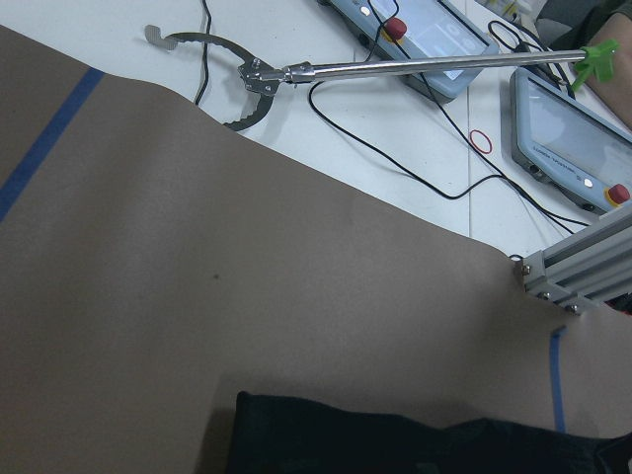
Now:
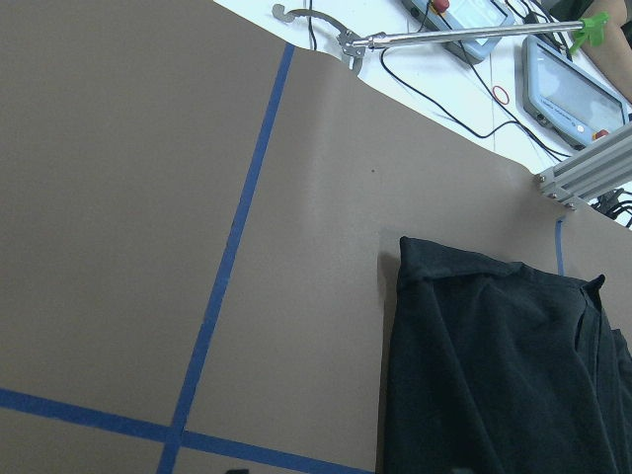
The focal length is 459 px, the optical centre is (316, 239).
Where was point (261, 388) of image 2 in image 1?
out of view
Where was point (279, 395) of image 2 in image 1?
out of view
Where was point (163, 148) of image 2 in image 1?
out of view
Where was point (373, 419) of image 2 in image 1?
out of view
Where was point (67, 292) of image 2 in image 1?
out of view
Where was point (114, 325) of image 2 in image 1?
out of view
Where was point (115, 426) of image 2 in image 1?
out of view
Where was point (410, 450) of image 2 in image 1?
out of view
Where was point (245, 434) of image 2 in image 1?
out of view
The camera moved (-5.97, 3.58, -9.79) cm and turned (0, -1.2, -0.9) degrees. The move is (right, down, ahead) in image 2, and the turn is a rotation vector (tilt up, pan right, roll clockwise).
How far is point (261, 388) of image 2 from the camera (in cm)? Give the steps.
Match in image 1: out of view, so can't triangulate
Depth by eye ≈ 33.9 cm
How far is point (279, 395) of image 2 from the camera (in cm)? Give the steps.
Match in image 1: out of view, so can't triangulate
Depth by eye ≈ 34.3 cm
